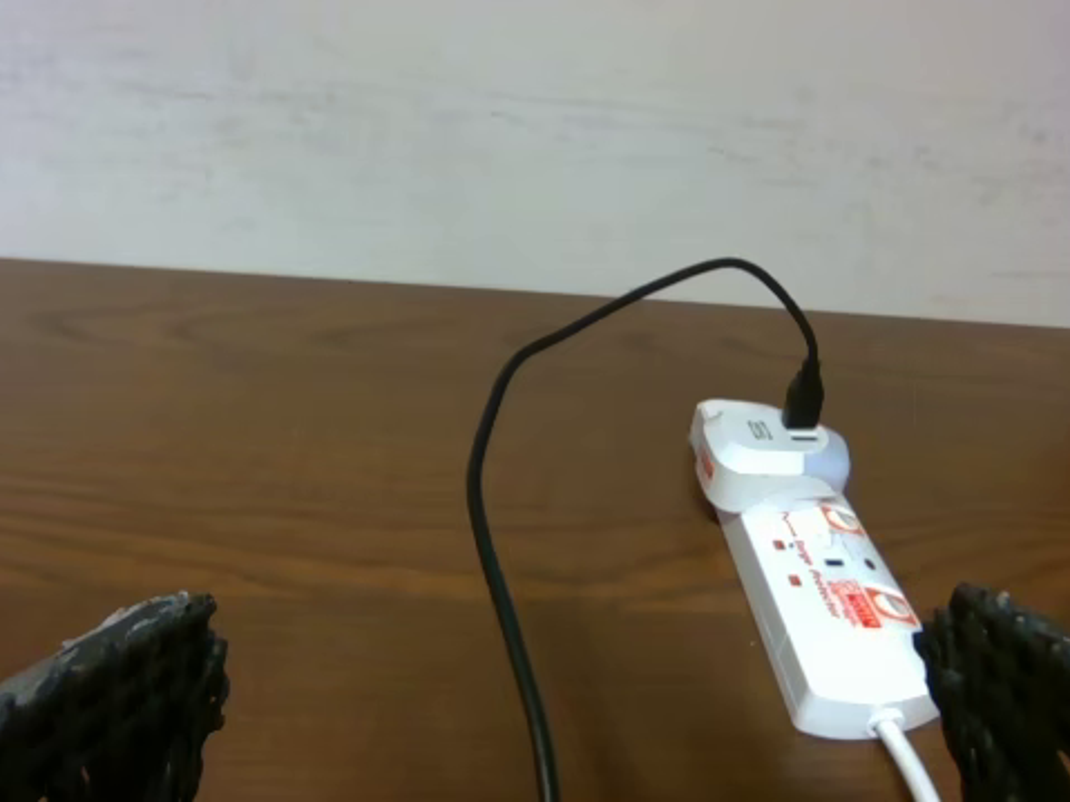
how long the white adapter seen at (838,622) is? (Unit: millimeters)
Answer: 163
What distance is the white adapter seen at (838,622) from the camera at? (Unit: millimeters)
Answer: 301
